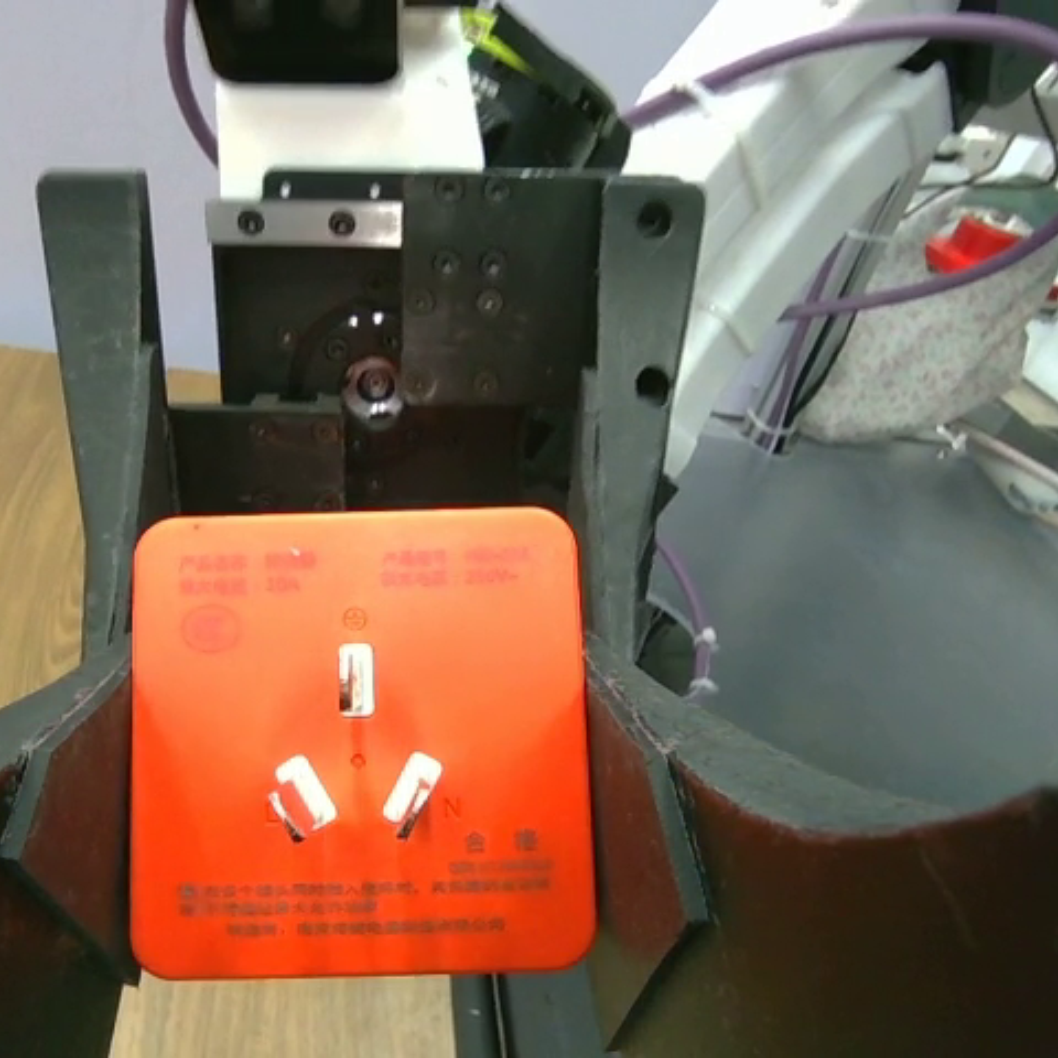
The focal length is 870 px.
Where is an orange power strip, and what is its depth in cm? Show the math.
Location: (360, 726)
Edge pixels: (351, 515), (364, 973)
Span in pixels = √((364 − 351)² + (973 − 515)²) = 458 px
Actual span ≈ 5.8 cm
Depth = focal length × actual span / span in pixels = 870 × 5.8 / 458 = 11.0 cm
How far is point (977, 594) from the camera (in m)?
0.63
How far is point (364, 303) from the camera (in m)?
0.19
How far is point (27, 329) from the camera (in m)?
0.68
